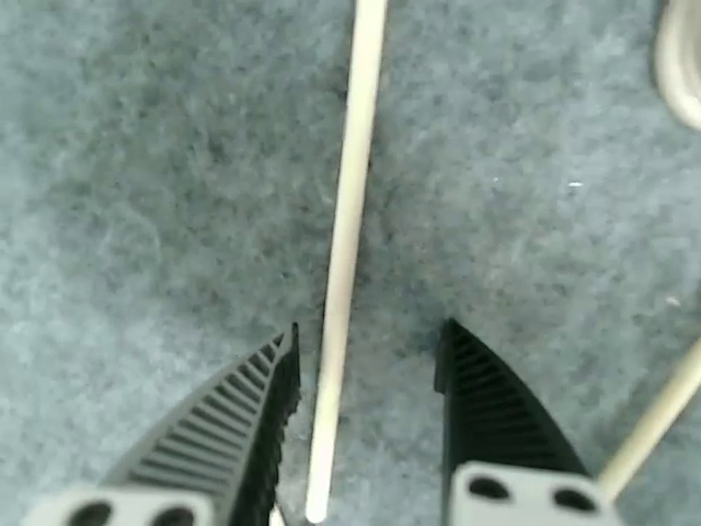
the grey carpet @ 141,166 depth (from camera)	132 millimeters
the spot at 678,503 depth from viewpoint	153 millimeters
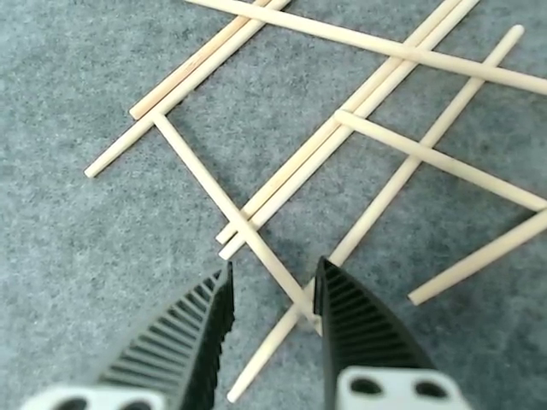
the chopsticks @ 342,137 depth (from camera)	167 millimeters
the spot at 265,67 depth from viewpoint	181 millimeters
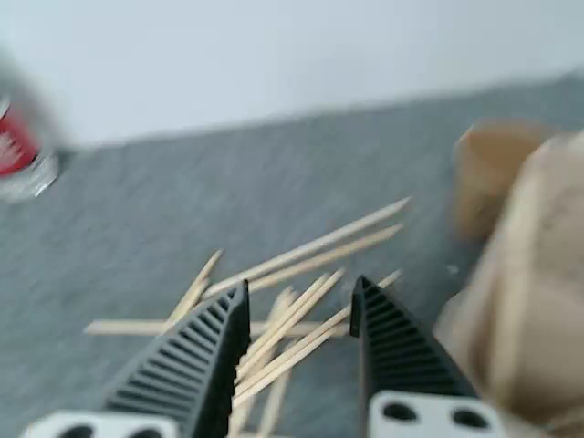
the thin wooden chopsticks @ 310,245 depth (from camera)	408 millimeters
the spot at 224,265 depth from viewpoint	395 millimeters
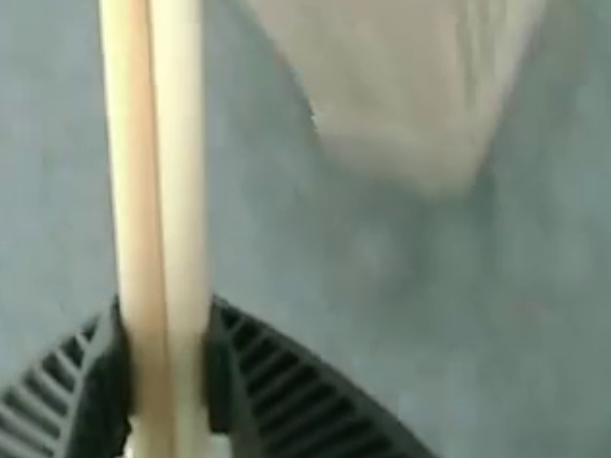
the spot at 436,399 depth (from camera)	336 millimeters
the spot at 408,285 depth from viewpoint	348 millimeters
